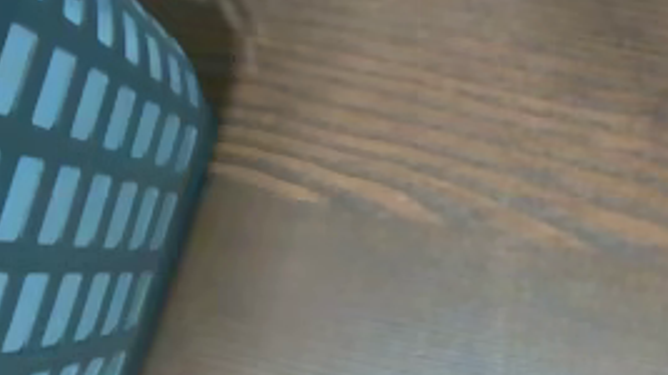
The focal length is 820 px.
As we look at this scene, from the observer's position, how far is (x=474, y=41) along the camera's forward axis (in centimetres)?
40.9

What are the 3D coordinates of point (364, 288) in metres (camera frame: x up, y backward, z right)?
(-0.050, -0.407, 0.016)

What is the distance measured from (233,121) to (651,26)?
21.9 cm

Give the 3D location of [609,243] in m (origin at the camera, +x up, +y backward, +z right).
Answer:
(-0.027, -0.378, 0.133)

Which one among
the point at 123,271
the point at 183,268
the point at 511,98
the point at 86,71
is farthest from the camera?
the point at 183,268

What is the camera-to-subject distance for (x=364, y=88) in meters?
0.421

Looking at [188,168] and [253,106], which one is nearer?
[188,168]

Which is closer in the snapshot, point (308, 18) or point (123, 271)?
point (123, 271)

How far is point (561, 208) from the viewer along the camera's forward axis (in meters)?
0.386

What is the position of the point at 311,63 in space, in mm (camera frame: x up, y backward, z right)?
(64, -431, -10)

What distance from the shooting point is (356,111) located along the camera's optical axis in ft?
1.380

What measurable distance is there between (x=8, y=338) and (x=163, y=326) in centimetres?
14.8

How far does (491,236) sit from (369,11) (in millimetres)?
134

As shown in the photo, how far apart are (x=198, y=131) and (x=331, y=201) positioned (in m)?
0.072

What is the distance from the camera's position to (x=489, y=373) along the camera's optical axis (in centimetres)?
38.6

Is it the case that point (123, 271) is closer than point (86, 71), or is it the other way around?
point (86, 71)

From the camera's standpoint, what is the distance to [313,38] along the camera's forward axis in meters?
0.432

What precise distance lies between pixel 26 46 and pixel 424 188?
0.678 feet

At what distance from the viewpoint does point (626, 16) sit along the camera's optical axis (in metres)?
0.389

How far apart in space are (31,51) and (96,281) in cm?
11.0

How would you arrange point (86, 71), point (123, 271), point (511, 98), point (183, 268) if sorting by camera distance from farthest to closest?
1. point (183, 268)
2. point (511, 98)
3. point (123, 271)
4. point (86, 71)

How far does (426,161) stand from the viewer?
0.407 metres

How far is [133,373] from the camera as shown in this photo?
1.354ft
